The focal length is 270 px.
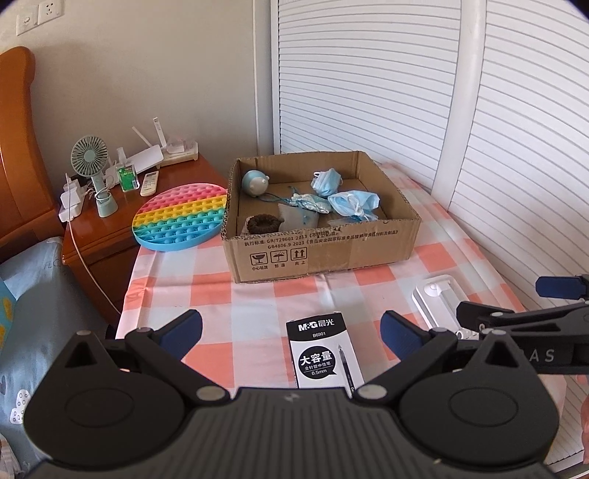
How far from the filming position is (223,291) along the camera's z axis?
1.153 feet

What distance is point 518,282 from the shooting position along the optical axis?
405 mm

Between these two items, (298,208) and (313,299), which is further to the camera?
(298,208)

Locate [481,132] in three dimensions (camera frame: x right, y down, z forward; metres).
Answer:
(0.344, -0.209, 0.378)

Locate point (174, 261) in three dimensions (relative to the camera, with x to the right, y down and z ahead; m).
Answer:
(-0.179, 0.021, 0.393)

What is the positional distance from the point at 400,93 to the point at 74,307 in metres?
0.910

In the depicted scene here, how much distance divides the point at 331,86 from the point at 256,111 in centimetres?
40.2

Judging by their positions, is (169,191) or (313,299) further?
(169,191)

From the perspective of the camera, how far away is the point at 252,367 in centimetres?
27.3

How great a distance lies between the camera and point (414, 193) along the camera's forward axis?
53.1 cm

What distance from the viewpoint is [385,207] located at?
0.440 m

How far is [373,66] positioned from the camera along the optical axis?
547mm

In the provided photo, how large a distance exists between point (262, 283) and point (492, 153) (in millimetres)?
457

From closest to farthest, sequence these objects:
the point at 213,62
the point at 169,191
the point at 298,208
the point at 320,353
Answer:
the point at 320,353 < the point at 298,208 < the point at 169,191 < the point at 213,62

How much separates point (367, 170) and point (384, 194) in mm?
87

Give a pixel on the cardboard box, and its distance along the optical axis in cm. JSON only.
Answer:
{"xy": [320, 236], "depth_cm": 32.3}

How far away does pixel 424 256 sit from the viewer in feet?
1.278

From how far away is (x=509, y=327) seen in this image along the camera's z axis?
0.102 meters
